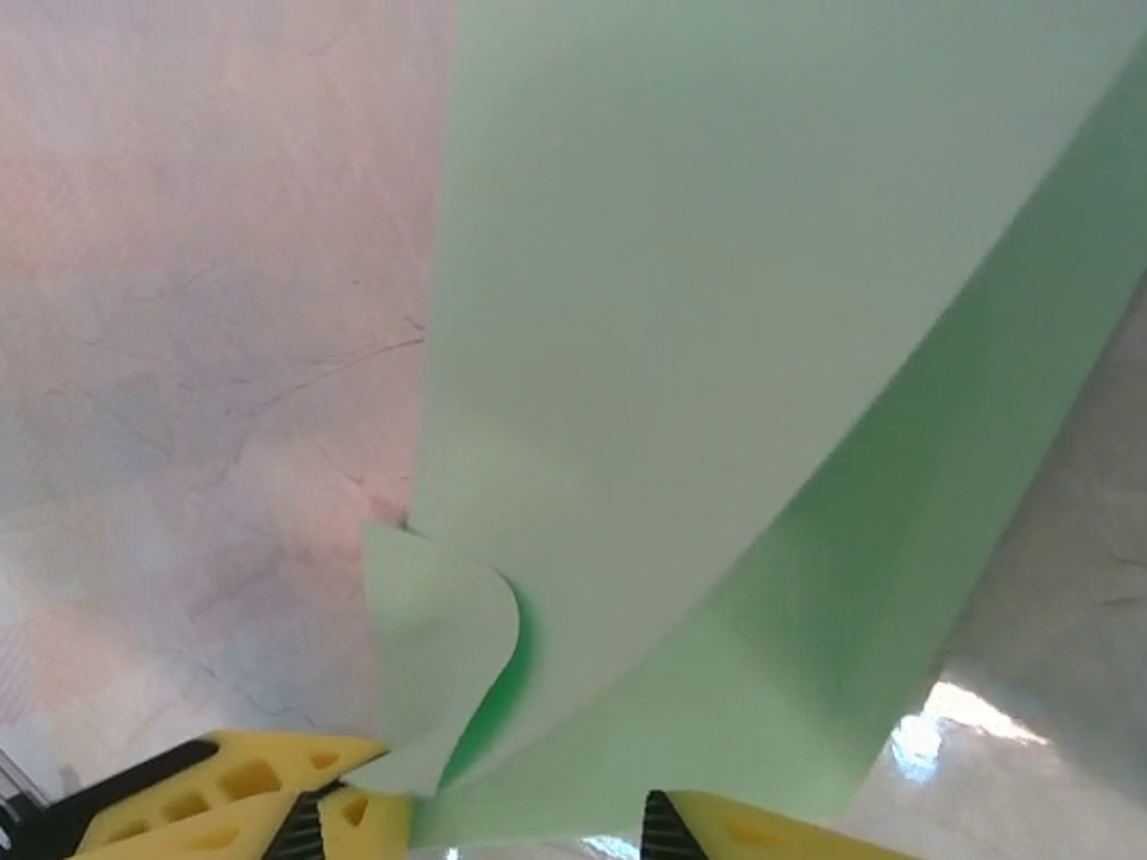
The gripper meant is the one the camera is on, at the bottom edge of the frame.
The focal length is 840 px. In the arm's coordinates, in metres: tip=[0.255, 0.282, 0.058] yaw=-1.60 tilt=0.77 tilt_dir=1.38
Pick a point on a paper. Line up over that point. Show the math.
Paper: pixel (769, 700)
Spot straight below the gripper: (704, 668)
Error right in the image ≈ 0.010 m
Error up in the image ≈ -0.001 m
Image right, in the arm's axes = (cos(yaw), sin(yaw)) = (cos(-1.60), sin(-1.60)) = (-0.029, -1.000)
Image up, in the arm's axes = (-sin(yaw), cos(yaw)) = (1.000, -0.029)
Move = error right × image right + error up × image up = 0.010 × (-0.029, -1.000) + (-0.001) × (1.000, -0.029) = (-0.001, -0.010) m
New position = tip + move = (0.255, 0.282) + (-0.001, -0.010) = (0.254, 0.272) m
Distance to move = √((-0.001)² + (-0.010)²) = 0.010 m
Lined up already (within 0.02 m)? 0.010 < 0.02, so yes
